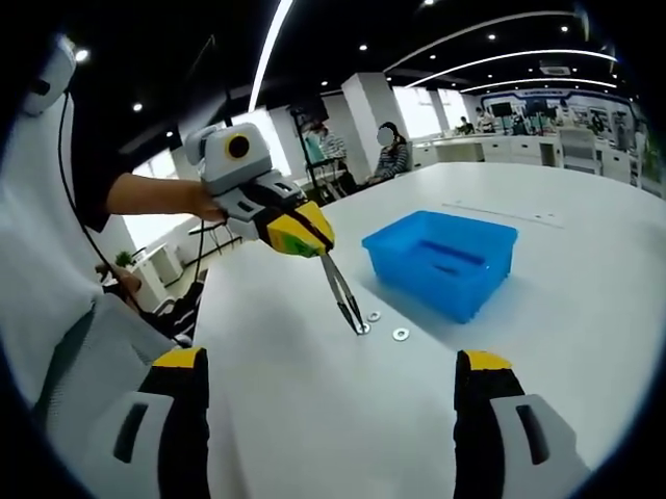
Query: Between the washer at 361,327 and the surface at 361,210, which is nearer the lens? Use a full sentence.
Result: Looking at the surface at 361,210 and the washer at 361,327, the camera sits closer to the washer at 361,327.
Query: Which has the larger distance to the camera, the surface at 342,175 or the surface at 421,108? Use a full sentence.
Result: When the surface at 342,175 and the surface at 421,108 are compared by camera distance, the farther is the surface at 421,108.
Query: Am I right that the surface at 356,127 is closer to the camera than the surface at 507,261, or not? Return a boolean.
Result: False
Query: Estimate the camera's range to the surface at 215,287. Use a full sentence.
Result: The depth of the surface at 215,287 is 0.444 meters.
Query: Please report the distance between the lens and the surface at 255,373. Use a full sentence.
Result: The surface at 255,373 lies at roughly 0.196 meters from the camera.
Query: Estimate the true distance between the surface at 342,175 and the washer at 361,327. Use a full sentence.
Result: In the real scene, the surface at 342,175 and the washer at 361,327 are separated by 2.424 meters, point to point.
